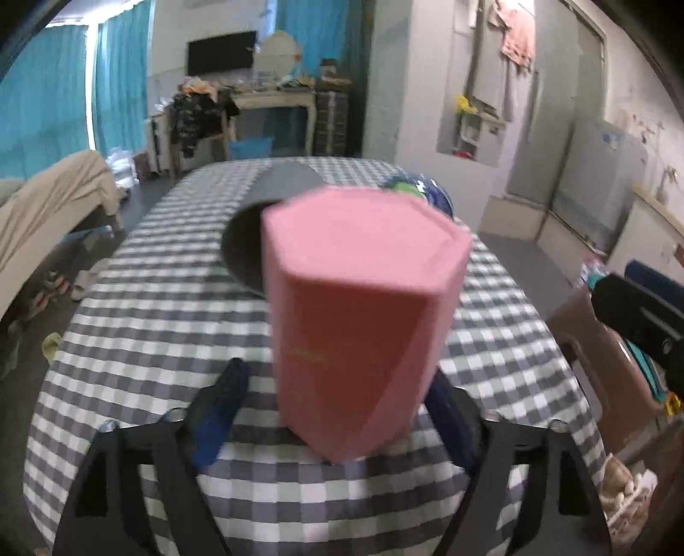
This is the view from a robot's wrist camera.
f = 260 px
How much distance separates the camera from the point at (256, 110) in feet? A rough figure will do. 7
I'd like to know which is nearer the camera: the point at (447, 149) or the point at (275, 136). point at (447, 149)
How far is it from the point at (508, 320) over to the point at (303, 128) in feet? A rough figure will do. 9
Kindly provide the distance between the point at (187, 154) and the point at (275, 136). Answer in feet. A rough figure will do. 4
